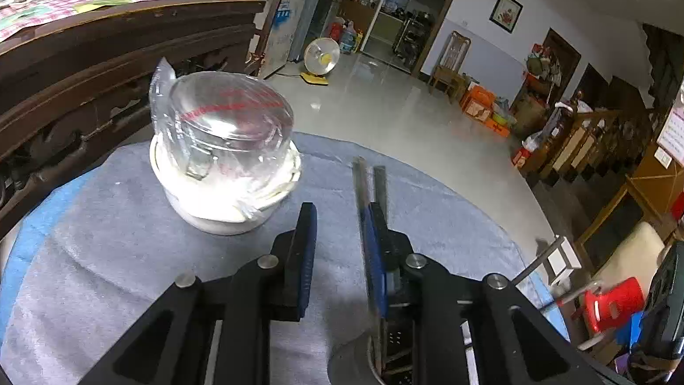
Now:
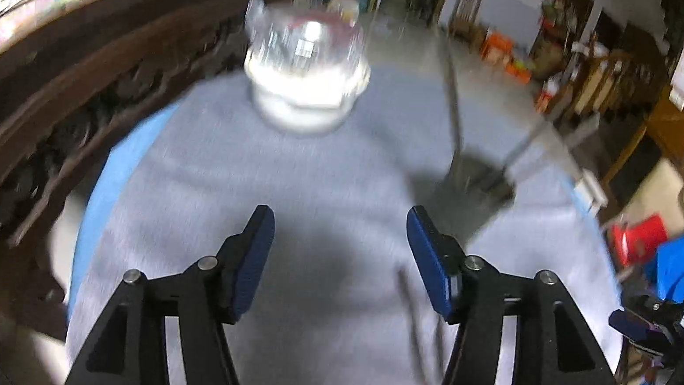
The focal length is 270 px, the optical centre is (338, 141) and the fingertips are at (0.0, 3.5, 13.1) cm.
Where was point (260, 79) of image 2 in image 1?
[159, 172]
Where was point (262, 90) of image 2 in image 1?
[163, 184]
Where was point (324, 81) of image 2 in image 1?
[226, 191]
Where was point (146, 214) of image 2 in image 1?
[47, 302]
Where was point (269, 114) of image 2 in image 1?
[175, 208]
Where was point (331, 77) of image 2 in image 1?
[233, 189]
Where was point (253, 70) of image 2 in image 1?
[157, 157]
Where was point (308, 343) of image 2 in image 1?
out of view
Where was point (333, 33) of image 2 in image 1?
[241, 134]
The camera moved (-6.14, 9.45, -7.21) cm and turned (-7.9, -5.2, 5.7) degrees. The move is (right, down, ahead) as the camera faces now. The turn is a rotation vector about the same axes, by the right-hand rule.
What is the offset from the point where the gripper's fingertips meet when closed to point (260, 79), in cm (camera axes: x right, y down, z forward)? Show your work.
In image 1: (159, 172)
Lens distortion: too large to triangulate
Estimated depth ≈ 32.1 cm
Right of the camera ≈ -9.8 cm
Down from the camera ≈ -7.8 cm
From the fingertips = (right, down, depth) - fingertips = (-9.8, -7.8, 32.1) - (0.0, 3.5, 13.1) = (-9.8, -11.3, 19.0) cm
Between the fingers? no
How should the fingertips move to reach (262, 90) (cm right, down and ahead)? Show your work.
In image 1: (163, 184)
Lens distortion: too large to triangulate
Estimated depth ≈ 33.8 cm
Right of the camera ≈ -9.9 cm
Down from the camera ≈ -6.6 cm
From the fingertips = (right, down, depth) - fingertips = (-9.9, -6.6, 33.8) - (0.0, 3.5, 13.1) = (-9.9, -10.1, 20.7) cm
Between the fingers? no
